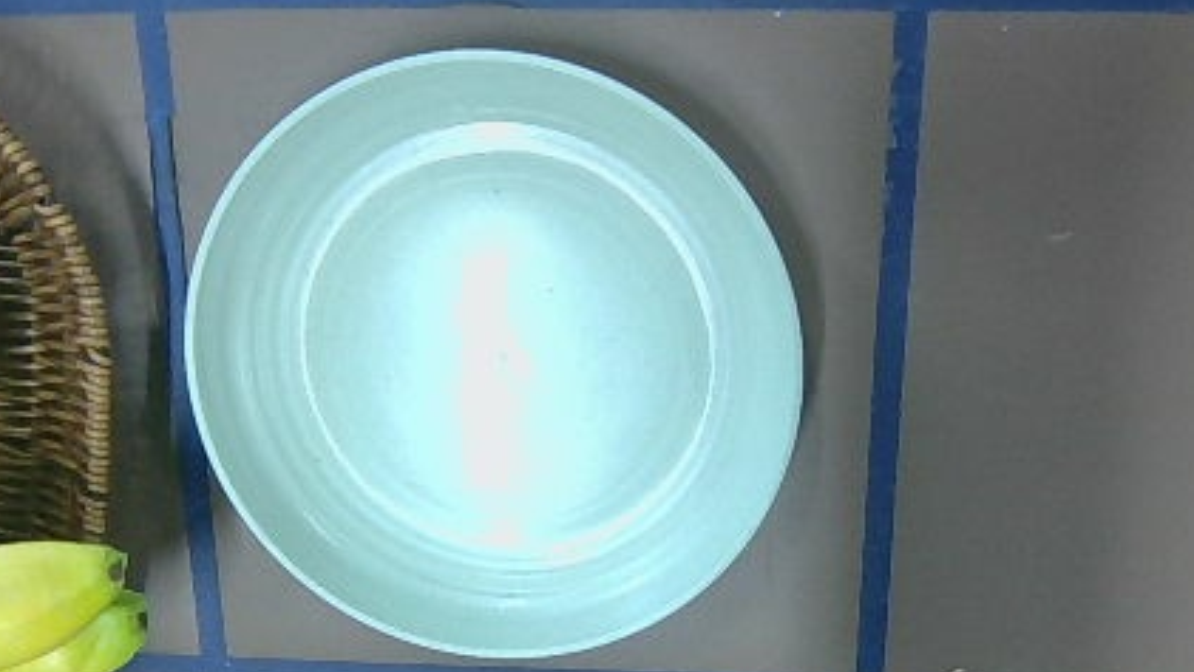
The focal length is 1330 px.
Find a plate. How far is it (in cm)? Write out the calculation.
Position in the image: (494, 333)
Edge pixels: (188, 354), (801, 354)
Apparent size = 801 - 188 = 613 px
Physical size ≈ 19.6 cm
Distance from the camera = focal length * physical size / apparent size = 1330 * 19.6 / 613 = 42.5 cm
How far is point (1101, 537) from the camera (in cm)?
45.1
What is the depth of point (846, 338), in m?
0.436
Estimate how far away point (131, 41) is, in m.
0.423
